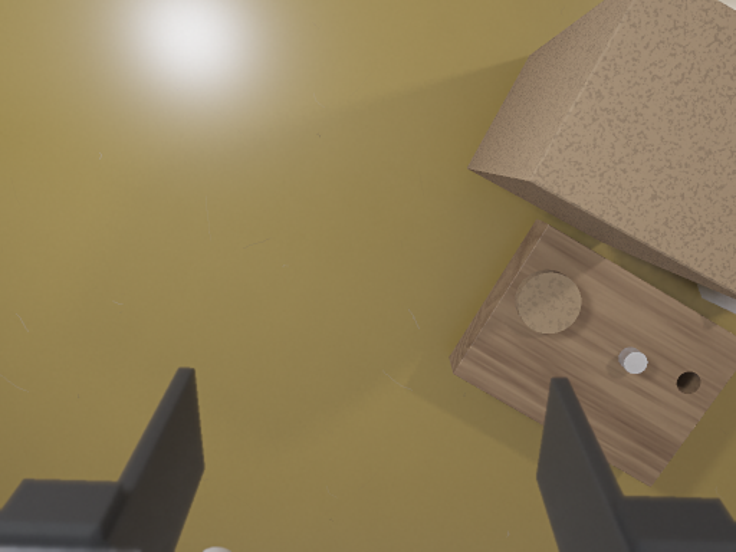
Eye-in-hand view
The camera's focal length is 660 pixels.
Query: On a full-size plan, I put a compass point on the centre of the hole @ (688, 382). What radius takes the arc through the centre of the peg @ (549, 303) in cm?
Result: 11 cm
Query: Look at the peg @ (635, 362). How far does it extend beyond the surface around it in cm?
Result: 1 cm
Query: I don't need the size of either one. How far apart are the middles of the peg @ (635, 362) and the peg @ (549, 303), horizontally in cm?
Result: 7 cm
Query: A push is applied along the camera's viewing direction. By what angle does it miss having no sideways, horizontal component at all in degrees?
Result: 11 degrees
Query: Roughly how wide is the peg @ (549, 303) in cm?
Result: 4 cm
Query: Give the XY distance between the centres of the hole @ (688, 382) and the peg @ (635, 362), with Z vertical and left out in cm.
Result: 4 cm
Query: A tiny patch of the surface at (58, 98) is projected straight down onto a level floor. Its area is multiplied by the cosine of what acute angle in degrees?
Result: 0 degrees
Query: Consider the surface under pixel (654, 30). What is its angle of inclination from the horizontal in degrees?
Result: 0 degrees
